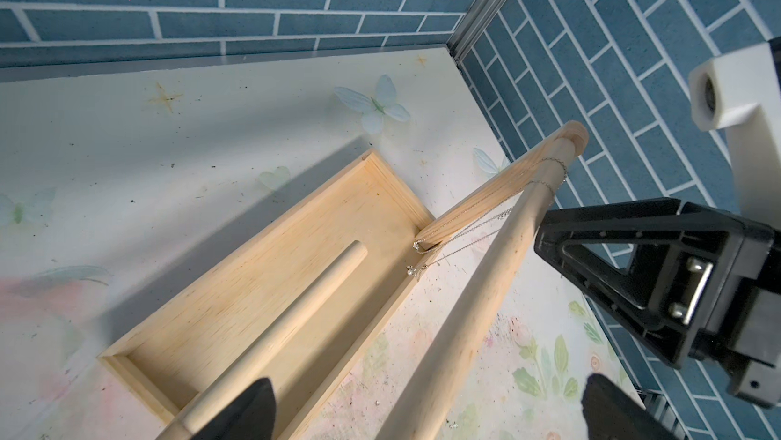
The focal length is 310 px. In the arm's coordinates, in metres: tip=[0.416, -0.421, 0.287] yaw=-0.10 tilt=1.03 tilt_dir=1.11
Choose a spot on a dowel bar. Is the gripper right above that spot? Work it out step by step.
Dowel bar: at (476, 289)
Where the gripper would land: (289, 373)
Gap right in the image ≈ 0.038 m
Gap up in the image ≈ 0.033 m
Image right, in the arm's axes = (cos(yaw), sin(yaw)) = (cos(-0.10), sin(-0.10)) = (0.995, -0.100)
Image up, in the arm's axes = (-sin(yaw), cos(yaw)) = (0.100, 0.995)
Move = gap right × image right + gap up × image up = 0.038 × (0.995, -0.100) + 0.033 × (0.100, 0.995) = (0.041, 0.029) m
Goal = tip + move = (0.416, -0.421) + (0.041, 0.029) = (0.457, -0.392) m
Length of the move = √(0.041² + 0.029²) = 0.050 m
Lined up (within 0.02 m)? 0.050 ≥ 0.02, so no
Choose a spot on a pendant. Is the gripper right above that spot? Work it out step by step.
Pendant: at (412, 273)
Where the gripper would land: (289, 373)
Gap right in the image ≈ 0.123 m
Gap up in the image ≈ 0.103 m
Image right, in the arm's axes = (cos(yaw), sin(yaw)) = (cos(-0.10), sin(-0.10)) = (0.995, -0.100)
Image up, in the arm's axes = (-sin(yaw), cos(yaw)) = (0.100, 0.995)
Move = gap right × image right + gap up × image up = 0.123 × (0.995, -0.100) + 0.103 × (0.100, 0.995) = (0.133, 0.090) m
Goal = tip + move = (0.416, -0.421) + (0.133, 0.090) = (0.549, -0.331) m
Length of the move = √(0.133² + 0.090²) = 0.161 m
Lined up (within 0.02 m)? 0.161 ≥ 0.02, so no
